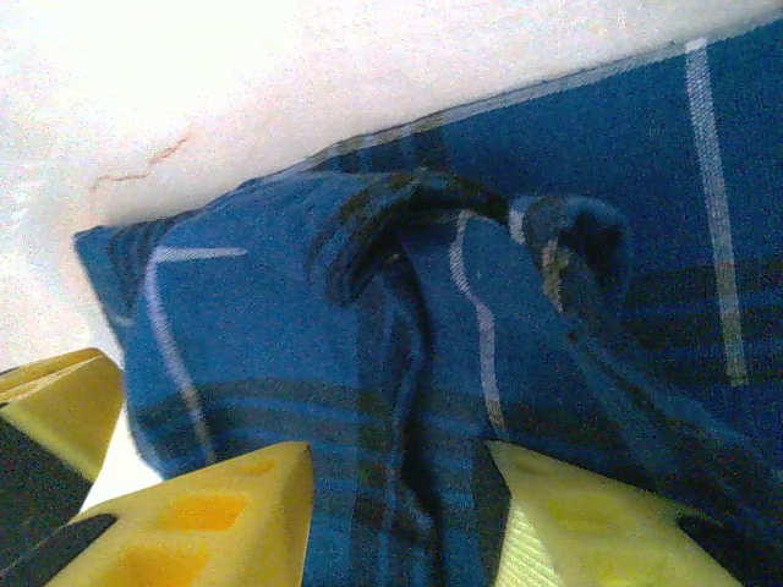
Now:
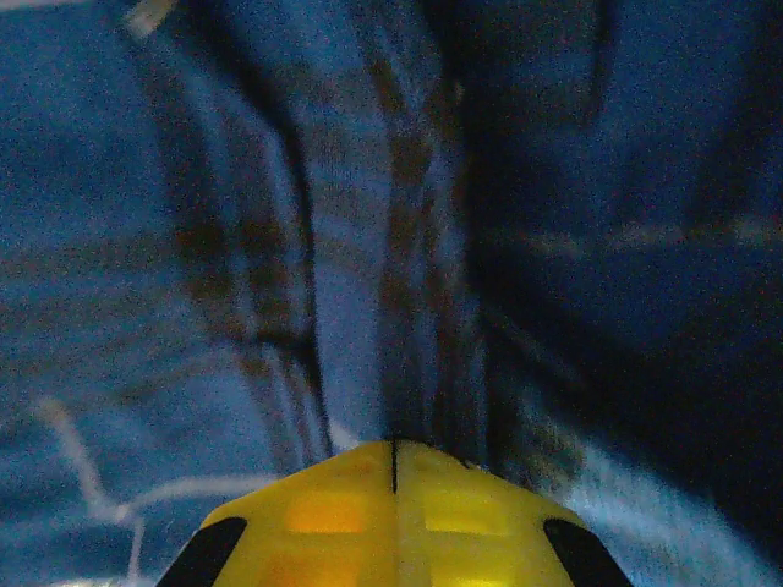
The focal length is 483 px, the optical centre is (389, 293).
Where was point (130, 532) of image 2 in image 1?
out of view
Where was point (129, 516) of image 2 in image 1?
out of view
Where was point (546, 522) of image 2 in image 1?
on the gripper
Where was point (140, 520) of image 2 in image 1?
out of view
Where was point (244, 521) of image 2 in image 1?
on the gripper
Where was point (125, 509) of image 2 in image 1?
out of view
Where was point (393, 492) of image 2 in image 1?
on the gripper
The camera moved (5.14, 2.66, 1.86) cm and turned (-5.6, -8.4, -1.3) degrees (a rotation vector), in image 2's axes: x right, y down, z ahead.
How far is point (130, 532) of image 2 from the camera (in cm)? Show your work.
Same point in image 1: out of view, so can't triangulate
Estimated depth ≈ 14.2 cm
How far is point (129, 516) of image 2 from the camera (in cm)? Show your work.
Same point in image 1: out of view, so can't triangulate
Estimated depth ≈ 14.1 cm
